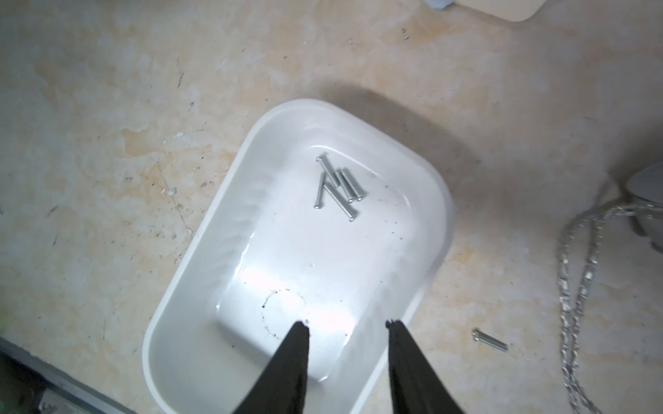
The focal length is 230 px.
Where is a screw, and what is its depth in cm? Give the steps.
Location: (344, 206)
Opposite edges: (325, 182), (354, 219)
Size in the image = sqrt((354 - 325)^2 + (219 - 182)^2) = 47 px
True size ≈ 4.4 cm
Distance = focal length * true size / size in the image = 230 * 4.4 / 47 = 21.5 cm
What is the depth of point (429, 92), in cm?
22.4
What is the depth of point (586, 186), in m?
0.213
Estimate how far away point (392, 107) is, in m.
0.226
